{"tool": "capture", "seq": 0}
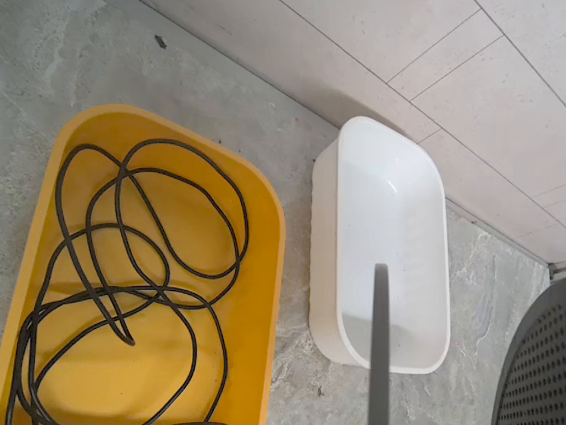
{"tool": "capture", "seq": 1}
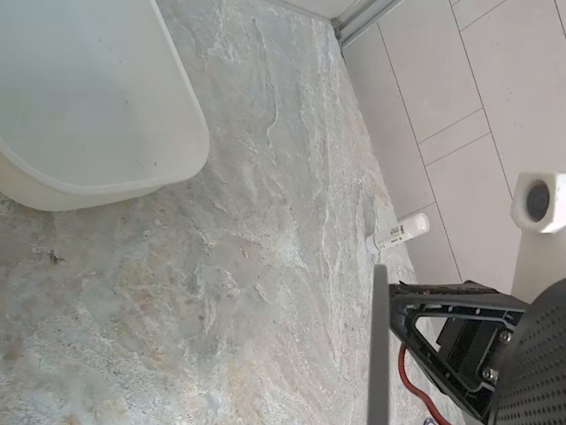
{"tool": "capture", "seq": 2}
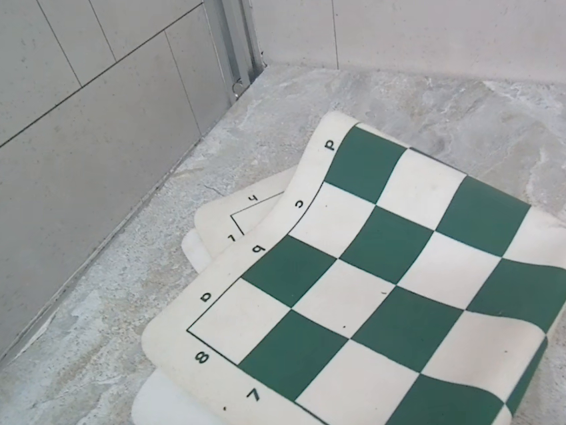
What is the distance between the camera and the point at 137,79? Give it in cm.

39.7 centimeters

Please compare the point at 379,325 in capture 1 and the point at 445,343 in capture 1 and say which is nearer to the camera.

the point at 379,325 in capture 1

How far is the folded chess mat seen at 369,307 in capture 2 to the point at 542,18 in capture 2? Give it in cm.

29.9 centimeters

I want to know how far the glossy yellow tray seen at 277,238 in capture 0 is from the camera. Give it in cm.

38.1 centimeters

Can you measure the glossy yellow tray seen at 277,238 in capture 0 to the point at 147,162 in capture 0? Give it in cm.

11.3 centimeters

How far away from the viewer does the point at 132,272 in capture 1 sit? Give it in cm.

40.2 centimeters

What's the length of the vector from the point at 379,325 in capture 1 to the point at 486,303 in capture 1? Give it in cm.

15.1 centimeters

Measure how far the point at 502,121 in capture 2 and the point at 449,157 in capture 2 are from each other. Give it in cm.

5.9 centimeters

